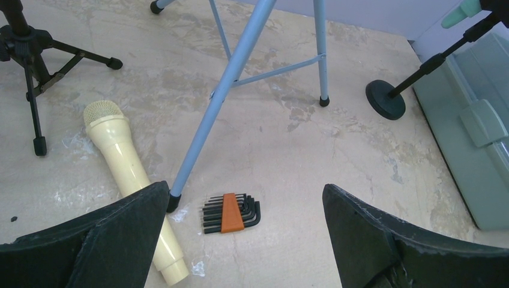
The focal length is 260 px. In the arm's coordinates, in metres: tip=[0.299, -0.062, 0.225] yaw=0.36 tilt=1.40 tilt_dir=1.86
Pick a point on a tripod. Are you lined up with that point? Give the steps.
Tripod: pixel (25, 40)
Spot straight below the gripper: (188, 248)
Offset right in the picture ~ -0.201 m
Offset up in the picture ~ 0.169 m
Picture right, in the arm's axes = (cos(yaw), sin(yaw)) = (cos(0.36), sin(0.36)) = (0.936, 0.352)
Picture up, in the arm's axes = (-sin(yaw), cos(yaw)) = (-0.352, 0.936)
Move = offset right * picture right + offset up * picture up = -0.201 * (0.936, 0.352) + 0.169 * (-0.352, 0.936) = (-0.248, 0.087) m
Target = tip + move = (0.299, -0.062) + (-0.248, 0.087) = (0.051, 0.025) m
Length of the move = sqrt((-0.248)**2 + 0.087**2) = 0.263 m
Lined up (within 0.02 m)? 0.263 >= 0.02, so no
